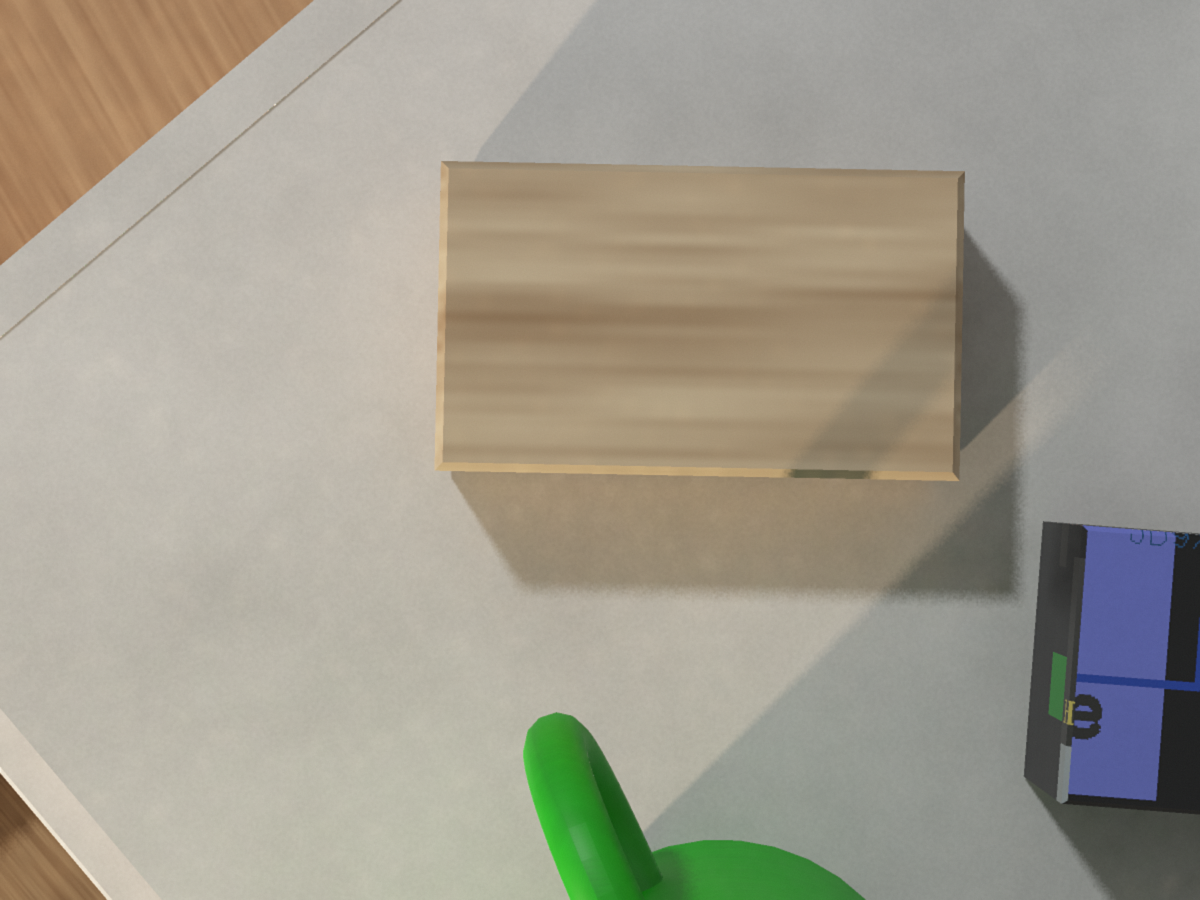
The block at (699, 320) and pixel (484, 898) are 116 mm apart.
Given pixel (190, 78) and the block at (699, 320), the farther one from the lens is pixel (190, 78).
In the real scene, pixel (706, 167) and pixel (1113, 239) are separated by 83 mm, point to point.
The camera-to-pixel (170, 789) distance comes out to 375 mm.
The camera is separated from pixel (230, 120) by 376 mm.
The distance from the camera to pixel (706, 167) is 348 mm.
